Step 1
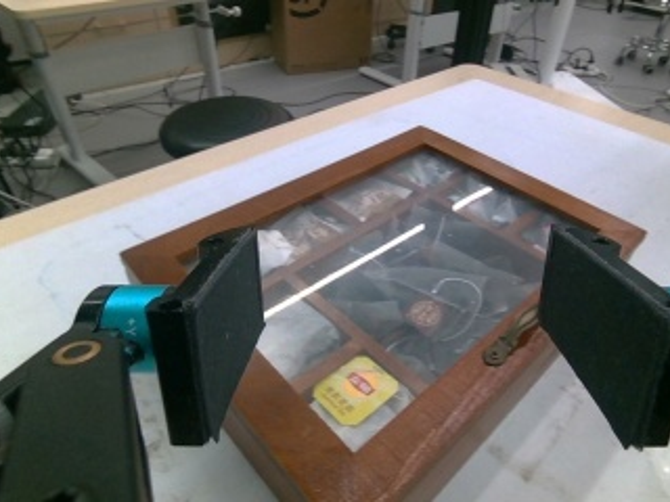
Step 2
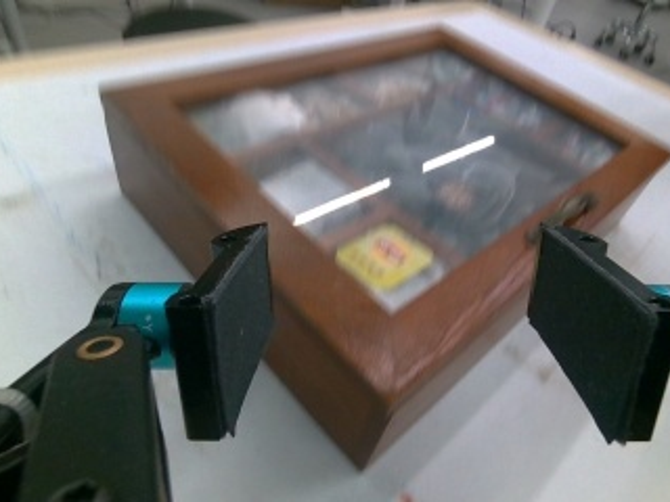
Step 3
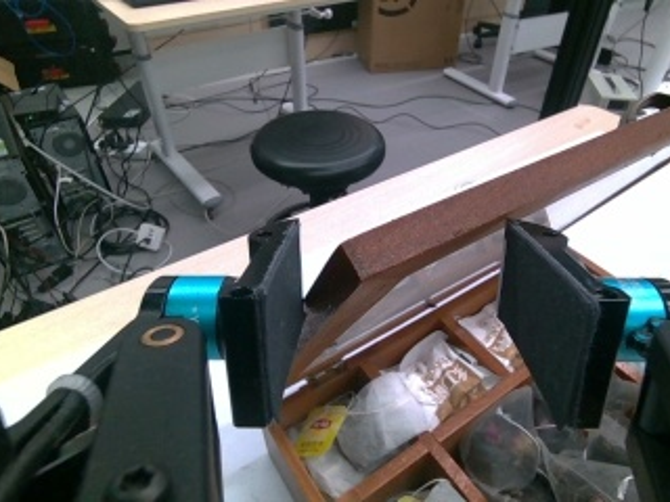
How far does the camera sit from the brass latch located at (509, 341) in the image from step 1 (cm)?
21.3
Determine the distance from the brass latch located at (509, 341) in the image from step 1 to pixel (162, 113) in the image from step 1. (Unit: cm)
227.3
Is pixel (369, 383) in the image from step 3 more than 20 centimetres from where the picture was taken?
yep
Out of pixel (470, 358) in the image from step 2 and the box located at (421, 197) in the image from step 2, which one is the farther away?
box located at (421, 197) in the image from step 2
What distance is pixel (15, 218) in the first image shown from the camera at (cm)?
40.1
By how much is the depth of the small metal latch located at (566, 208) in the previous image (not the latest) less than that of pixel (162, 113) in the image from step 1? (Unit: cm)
198.3
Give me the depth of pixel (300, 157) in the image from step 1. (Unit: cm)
48.0
